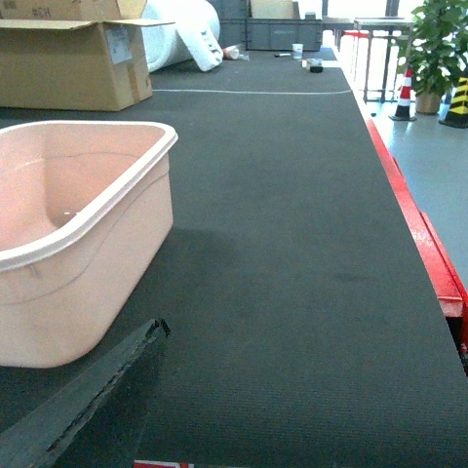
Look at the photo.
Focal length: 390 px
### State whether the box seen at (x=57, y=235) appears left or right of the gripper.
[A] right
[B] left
B

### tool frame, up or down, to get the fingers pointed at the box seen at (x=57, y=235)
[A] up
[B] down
B

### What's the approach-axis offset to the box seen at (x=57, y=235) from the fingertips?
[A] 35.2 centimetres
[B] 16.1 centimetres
B

